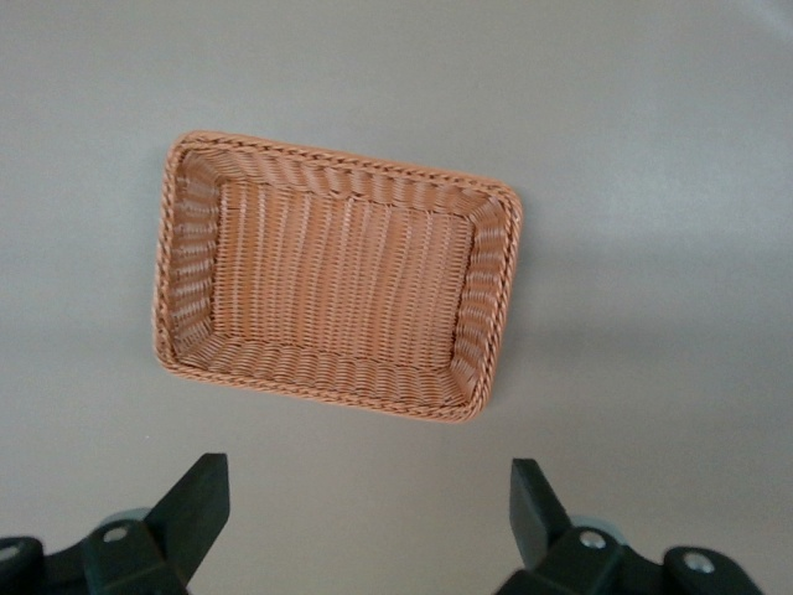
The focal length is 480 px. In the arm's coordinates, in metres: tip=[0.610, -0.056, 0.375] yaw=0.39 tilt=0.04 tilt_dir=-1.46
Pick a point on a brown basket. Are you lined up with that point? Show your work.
Brown basket: pixel (326, 275)
Going straight down, the gripper lands at: (395, 316)
Error right in the image ≈ -0.075 m
Error up in the image ≈ 0.047 m
Image right, in the arm's axes = (cos(yaw), sin(yaw)) = (cos(0.39), sin(0.39)) = (0.925, 0.380)
Image up, in the arm's axes = (-sin(yaw), cos(yaw)) = (-0.380, 0.925)
Move = error right · image right + error up · image up = -0.075 · (0.925, 0.380) + 0.047 · (-0.380, 0.925) = (-0.087, 0.015) m
Goal = tip + move = (0.610, -0.056) + (-0.087, 0.015) = (0.523, -0.041) m
Distance to move = √((-0.087)² + 0.015²) = 0.088 m
Lined up (within 0.02 m)? 0.088 ≥ 0.02, so no
